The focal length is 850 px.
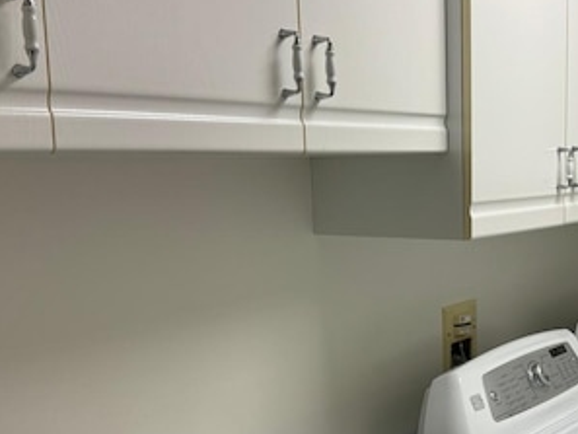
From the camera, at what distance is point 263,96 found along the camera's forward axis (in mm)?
1139

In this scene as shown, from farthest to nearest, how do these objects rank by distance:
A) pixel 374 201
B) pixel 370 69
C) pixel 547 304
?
pixel 547 304 → pixel 374 201 → pixel 370 69

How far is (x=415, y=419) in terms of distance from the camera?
1.95m

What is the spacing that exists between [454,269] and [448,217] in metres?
0.64

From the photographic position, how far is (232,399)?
156cm

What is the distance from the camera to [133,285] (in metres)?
1.41

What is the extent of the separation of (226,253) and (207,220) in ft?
0.24

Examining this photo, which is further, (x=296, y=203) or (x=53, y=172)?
(x=296, y=203)

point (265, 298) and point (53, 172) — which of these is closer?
point (53, 172)

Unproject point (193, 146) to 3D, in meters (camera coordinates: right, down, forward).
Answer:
(-0.11, -0.08, 1.07)

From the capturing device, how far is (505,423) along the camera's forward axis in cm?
167

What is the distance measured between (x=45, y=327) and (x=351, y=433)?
29.7 inches

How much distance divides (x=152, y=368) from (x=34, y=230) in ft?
1.00

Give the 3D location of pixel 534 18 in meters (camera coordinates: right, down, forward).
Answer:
(0.46, -0.37, 1.58)

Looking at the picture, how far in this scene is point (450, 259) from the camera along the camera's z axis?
80.6 inches

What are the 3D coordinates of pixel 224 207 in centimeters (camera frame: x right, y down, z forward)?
(-11, -2, 154)

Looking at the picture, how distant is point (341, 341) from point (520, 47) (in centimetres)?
69

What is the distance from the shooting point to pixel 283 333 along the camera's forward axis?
1649 millimetres

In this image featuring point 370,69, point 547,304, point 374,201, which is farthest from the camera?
point 547,304

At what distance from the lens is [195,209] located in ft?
4.93

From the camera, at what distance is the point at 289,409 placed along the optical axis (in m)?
1.66

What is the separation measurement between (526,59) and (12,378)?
102 centimetres

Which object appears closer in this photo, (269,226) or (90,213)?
(90,213)
